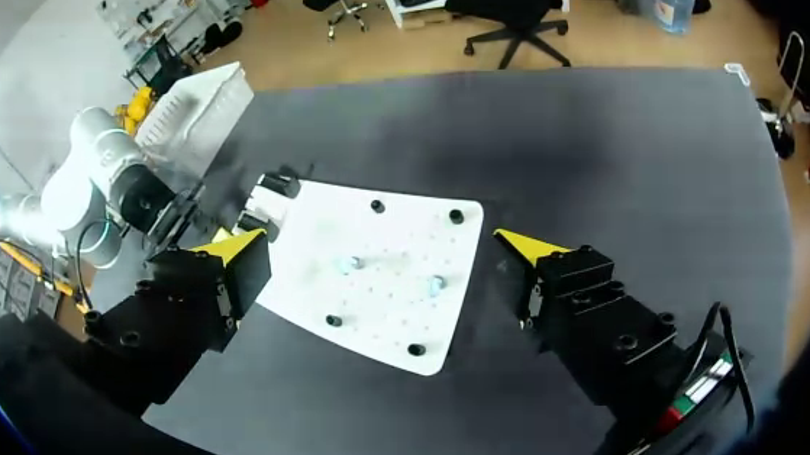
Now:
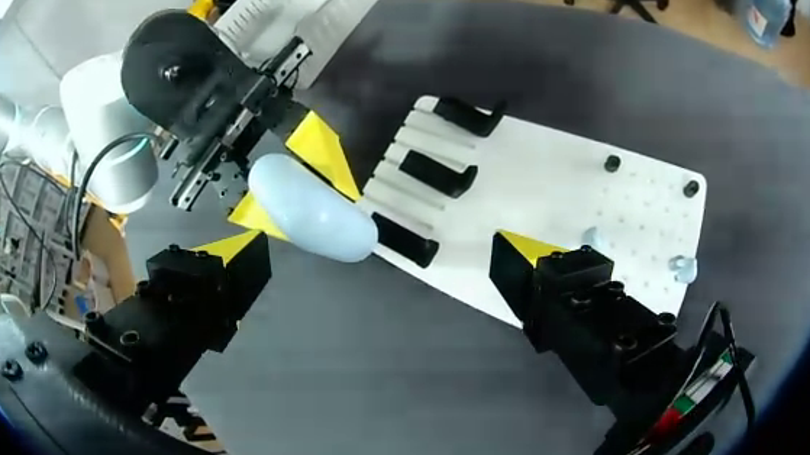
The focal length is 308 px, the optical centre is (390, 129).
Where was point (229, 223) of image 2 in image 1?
hidden
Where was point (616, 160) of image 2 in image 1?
[379, 203]
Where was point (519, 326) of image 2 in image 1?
[314, 334]
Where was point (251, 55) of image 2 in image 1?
[169, 154]
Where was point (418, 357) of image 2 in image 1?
[259, 359]
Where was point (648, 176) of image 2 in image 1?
[414, 211]
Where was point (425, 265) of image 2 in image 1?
hidden
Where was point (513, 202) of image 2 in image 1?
[307, 244]
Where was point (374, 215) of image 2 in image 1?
hidden
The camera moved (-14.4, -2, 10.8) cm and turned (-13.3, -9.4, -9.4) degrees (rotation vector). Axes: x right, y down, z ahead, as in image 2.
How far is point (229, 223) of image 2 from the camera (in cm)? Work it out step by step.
Same point in image 1: hidden, so can't triangulate
Depth by eye ~ 33.7 cm
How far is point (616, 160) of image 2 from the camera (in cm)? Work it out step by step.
Same point in image 1: (379, 203)
Lens distortion: too large to triangulate
Depth by eye ~ 19.0 cm
